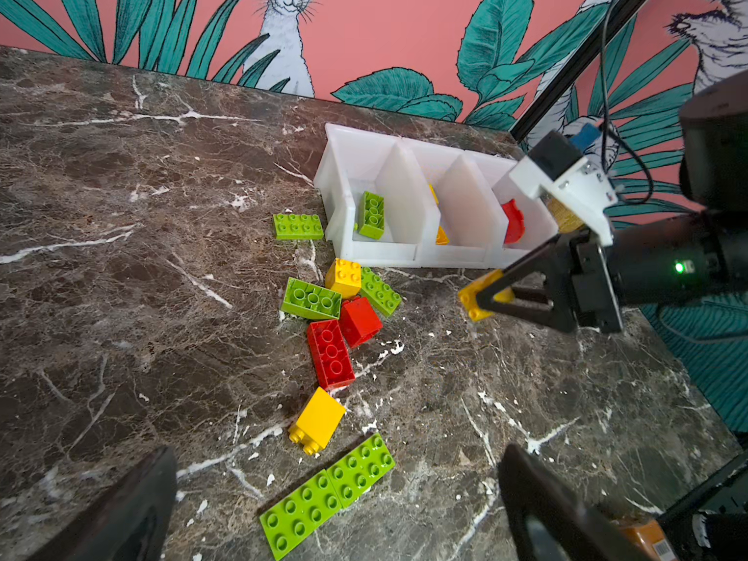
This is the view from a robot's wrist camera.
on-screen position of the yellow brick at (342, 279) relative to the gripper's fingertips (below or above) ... above
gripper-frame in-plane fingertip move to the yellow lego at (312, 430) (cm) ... 1.6 left, 15.3 down
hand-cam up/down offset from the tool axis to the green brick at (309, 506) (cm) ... 19.8 down
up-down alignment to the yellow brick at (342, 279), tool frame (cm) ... 8.4 down
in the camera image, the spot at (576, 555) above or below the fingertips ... below
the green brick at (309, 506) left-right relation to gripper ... left
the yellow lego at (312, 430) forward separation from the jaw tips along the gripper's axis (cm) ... 13.7
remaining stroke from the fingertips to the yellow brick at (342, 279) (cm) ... 26.8
